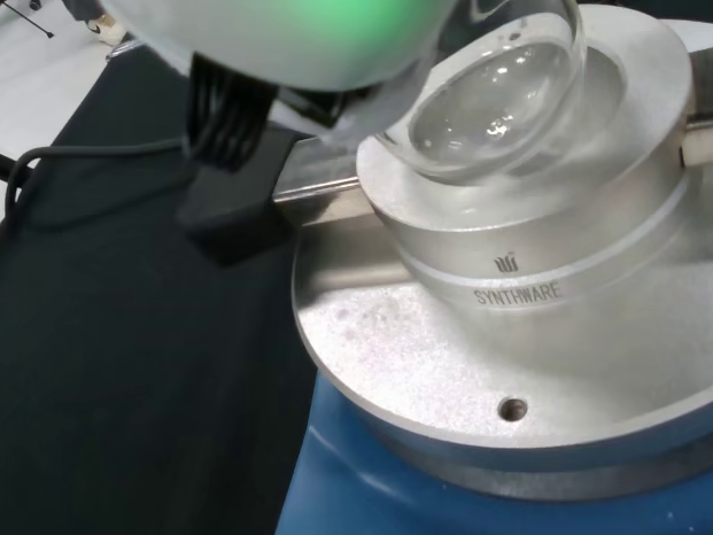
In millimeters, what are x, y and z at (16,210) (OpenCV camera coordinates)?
(-242, -41, 505)

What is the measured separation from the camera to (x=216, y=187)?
8.06 inches

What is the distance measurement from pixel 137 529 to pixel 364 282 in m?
0.162

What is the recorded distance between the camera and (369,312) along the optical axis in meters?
0.180

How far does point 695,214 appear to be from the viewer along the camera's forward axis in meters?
0.153

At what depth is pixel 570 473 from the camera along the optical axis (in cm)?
15.7

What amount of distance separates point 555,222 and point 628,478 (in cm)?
5.9

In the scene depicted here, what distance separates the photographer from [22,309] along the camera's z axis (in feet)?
1.372

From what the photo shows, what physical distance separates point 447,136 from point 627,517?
9.5 cm

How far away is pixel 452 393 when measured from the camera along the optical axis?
15.5 centimetres

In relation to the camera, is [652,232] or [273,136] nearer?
[652,232]

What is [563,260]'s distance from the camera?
0.149 m

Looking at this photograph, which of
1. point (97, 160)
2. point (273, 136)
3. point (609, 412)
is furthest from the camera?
point (97, 160)

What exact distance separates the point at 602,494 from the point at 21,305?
36.9 cm

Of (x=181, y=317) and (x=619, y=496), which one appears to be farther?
(x=181, y=317)

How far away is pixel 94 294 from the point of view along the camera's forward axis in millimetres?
399

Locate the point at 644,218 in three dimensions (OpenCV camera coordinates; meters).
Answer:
(0.060, -0.010, 0.148)

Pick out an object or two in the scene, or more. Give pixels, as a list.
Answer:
- bulb (494,93)
